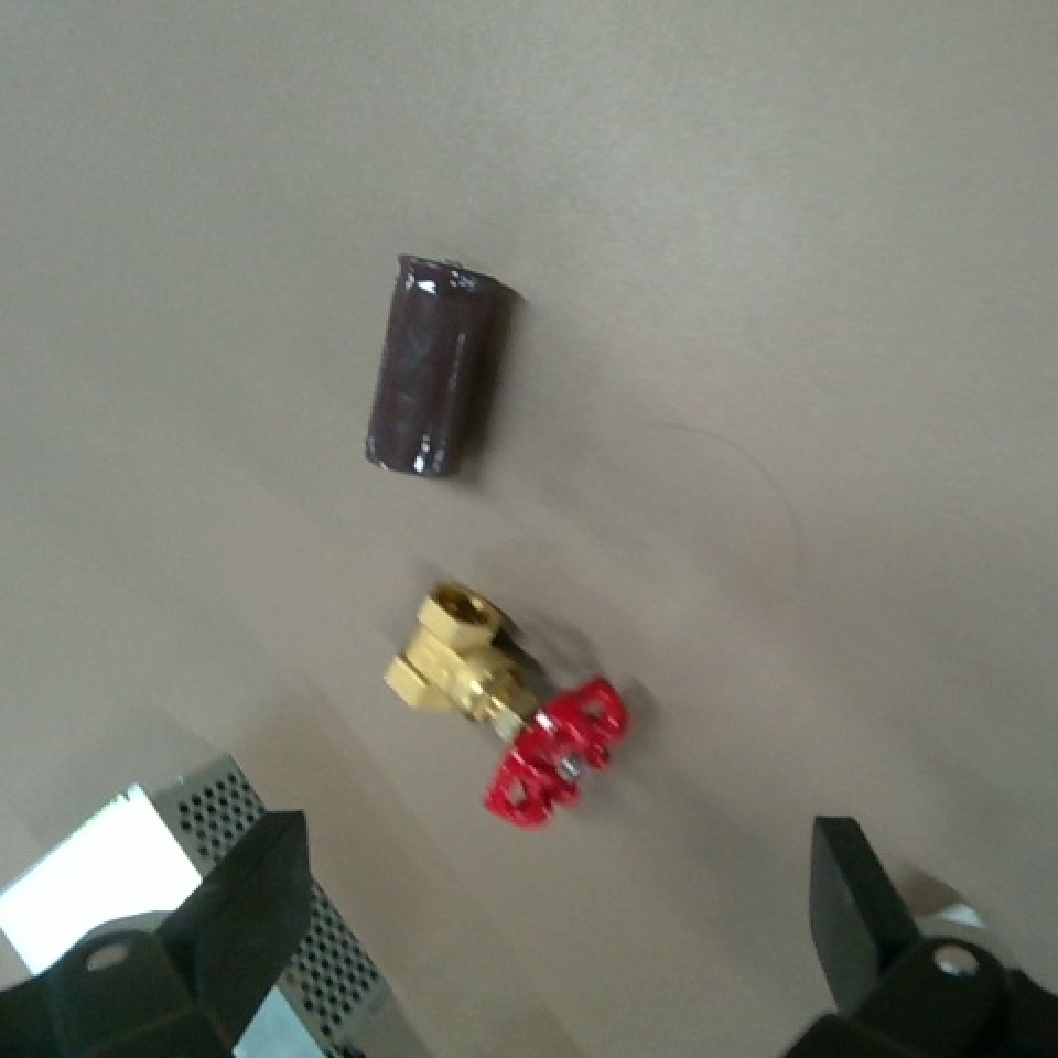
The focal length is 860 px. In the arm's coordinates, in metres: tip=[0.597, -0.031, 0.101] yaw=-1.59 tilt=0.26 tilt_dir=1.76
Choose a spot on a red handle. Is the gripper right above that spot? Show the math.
Red handle: at (543, 761)
Where the gripper would land: (669, 687)
Error right in the picture ≈ -0.027 m
Error up in the picture ≈ -0.009 m
Picture right, in the arm's axes = (cos(yaw), sin(yaw)) = (cos(-1.59), sin(-1.59)) = (-0.019, -1.000)
Picture up, in the arm's axes = (-sin(yaw), cos(yaw)) = (1.000, -0.019)
Move = error right × picture right + error up × picture up = -0.027 × (-0.019, -1.000) + (-0.009) × (1.000, -0.019) = (-0.008, 0.027) m
Target = tip + move = (0.597, -0.031) + (-0.008, 0.027) = (0.589, -0.004) m
Length of the move = √((-0.008)² + 0.027²) = 0.028 m
Lined up (within 0.02 m)? 0.028 ≥ 0.02, so no
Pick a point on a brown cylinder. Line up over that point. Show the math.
Brown cylinder: at (430, 364)
Where the gripper would land: (669, 687)
Error right in the picture ≈ -0.064 m
Error up in the picture ≈ 0.101 m
Picture right, in the arm's axes = (cos(yaw), sin(yaw)) = (cos(-1.59), sin(-1.59)) = (-0.019, -1.000)
Picture up, in the arm's axes = (-sin(yaw), cos(yaw)) = (1.000, -0.019)
Move = error right × picture right + error up × picture up = -0.064 × (-0.019, -1.000) + 0.101 × (1.000, -0.019) = (0.102, 0.062) m
Target = tip + move = (0.597, -0.031) + (0.102, 0.062) = (0.699, 0.031) m
Length of the move = √(0.102² + 0.062²) = 0.119 m
Lined up to begin with (within 0.02 m)? 0.119 ≥ 0.02, so no
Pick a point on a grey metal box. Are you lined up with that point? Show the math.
Grey metal box: at (331, 966)
Where the gripper would land: (669, 687)
Error right in the picture ≈ -0.123 m
Error up in the picture ≈ -0.109 m
Picture right, in the arm's axes = (cos(yaw), sin(yaw)) = (cos(-1.59), sin(-1.59)) = (-0.019, -1.000)
Picture up, in the arm's axes = (-sin(yaw), cos(yaw)) = (1.000, -0.019)
Move = error right × picture right + error up × picture up = -0.123 × (-0.019, -1.000) + (-0.109) × (1.000, -0.019) = (-0.107, 0.125) m
Target = tip + move = (0.597, -0.031) + (-0.107, 0.125) = (0.490, 0.094) m
Length of the move = √((-0.107)² + 0.125²) = 0.165 m
Lined up (within 0.02 m)? 0.165 ≥ 0.02, so no
